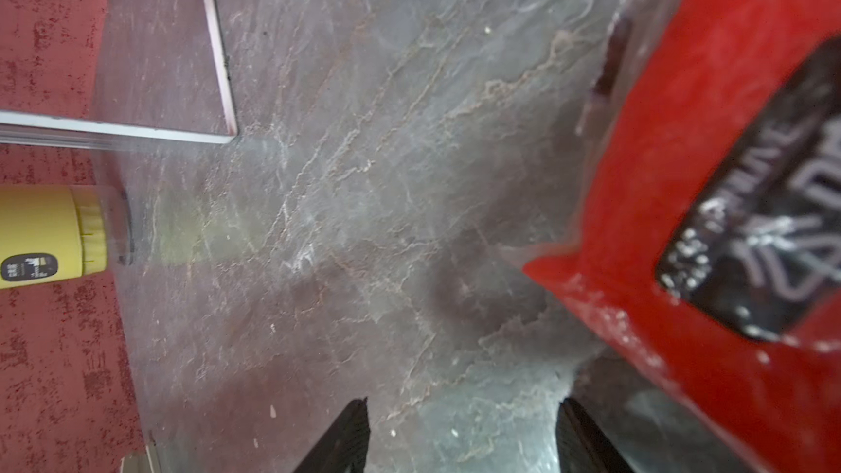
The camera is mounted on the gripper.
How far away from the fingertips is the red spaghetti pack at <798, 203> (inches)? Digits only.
3.4
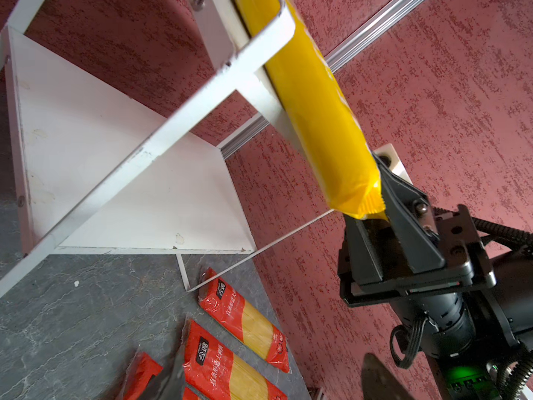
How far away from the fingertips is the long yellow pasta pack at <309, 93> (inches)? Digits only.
4.6
